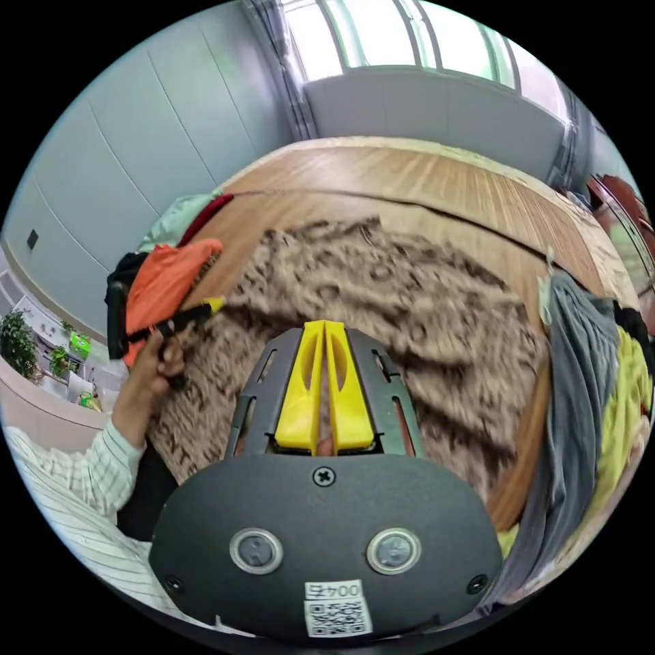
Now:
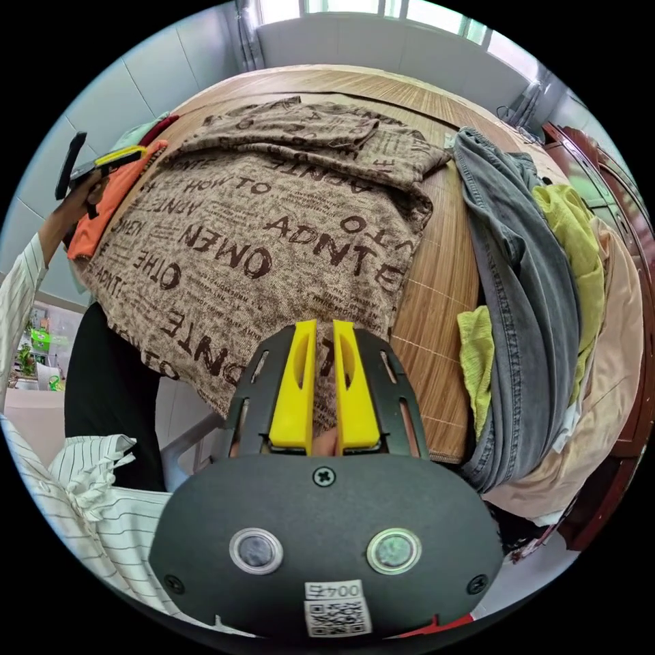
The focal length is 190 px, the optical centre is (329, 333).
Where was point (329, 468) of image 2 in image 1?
on the gripper
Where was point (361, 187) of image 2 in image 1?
[460, 441]
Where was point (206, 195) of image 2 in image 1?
hidden
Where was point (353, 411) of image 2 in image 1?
moved
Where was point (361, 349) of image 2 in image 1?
moved
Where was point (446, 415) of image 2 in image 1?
out of view
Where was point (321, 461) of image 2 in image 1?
on the gripper
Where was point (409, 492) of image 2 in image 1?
on the gripper
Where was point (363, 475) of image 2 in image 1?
on the gripper
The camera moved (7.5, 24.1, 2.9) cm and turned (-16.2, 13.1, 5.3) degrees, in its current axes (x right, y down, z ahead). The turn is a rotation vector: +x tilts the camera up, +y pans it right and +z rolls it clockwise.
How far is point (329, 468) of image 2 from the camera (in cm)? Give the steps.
In image 1: it moves with the camera, so can't triangulate
Estimated depth: about 4.7 cm
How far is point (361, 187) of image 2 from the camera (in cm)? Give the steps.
In image 1: (460, 441)
Lens distortion: too large to triangulate
Estimated depth: about 19.8 cm
